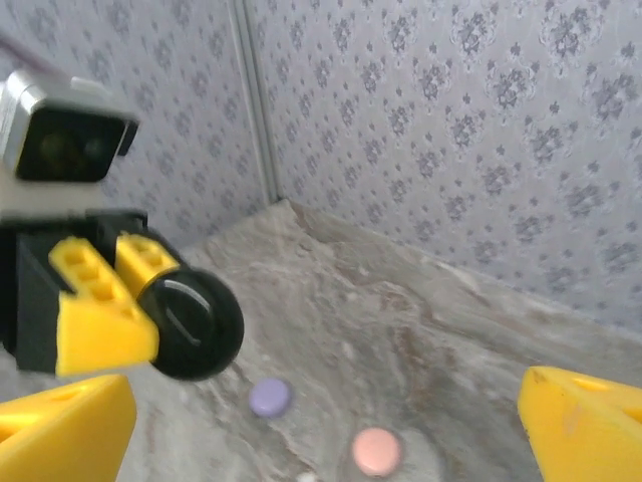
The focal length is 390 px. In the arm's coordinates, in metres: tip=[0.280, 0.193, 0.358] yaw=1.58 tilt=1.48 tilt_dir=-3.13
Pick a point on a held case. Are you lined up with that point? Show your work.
Held case: pixel (193, 324)
Where the gripper would land if lowered vertically: below the picture
Error right in the picture ~ -0.054 m
Error up in the picture ~ 0.056 m
Picture right, in the arm's axes = (cos(yaw), sin(yaw)) = (cos(1.58), sin(1.58)) = (-0.009, 1.000)
Picture up, in the arm's axes = (-sin(yaw), cos(yaw)) = (-1.000, -0.009)
Move = error right * picture right + error up * picture up = -0.054 * (-0.009, 1.000) + 0.056 * (-1.000, -0.009) = (-0.056, -0.055) m
New position = tip + move = (0.280, 0.193) + (-0.056, -0.055) = (0.224, 0.138) m
Length of the move = sqrt((-0.056)**2 + (-0.055)**2) = 0.078 m
Lined up (within 0.02 m)? 0.078 >= 0.02, so no
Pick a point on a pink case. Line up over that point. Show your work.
Pink case: pixel (376, 452)
Where the gripper would land if lowered vertically: below the picture
Error right in the picture ~ 0.031 m
Error up in the picture ~ 0.175 m
Picture right, in the arm's axes = (cos(yaw), sin(yaw)) = (cos(1.58), sin(1.58)) = (-0.009, 1.000)
Picture up, in the arm's axes = (-sin(yaw), cos(yaw)) = (-1.000, -0.009)
Move = error right * picture right + error up * picture up = 0.031 * (-0.009, 1.000) + 0.175 * (-1.000, -0.009) = (-0.175, 0.029) m
New position = tip + move = (0.280, 0.193) + (-0.175, 0.029) = (0.105, 0.222) m
Length of the move = sqrt((-0.175)**2 + 0.029**2) = 0.177 m
Lined up before the move (within 0.02 m)? 0.177 >= 0.02, so no
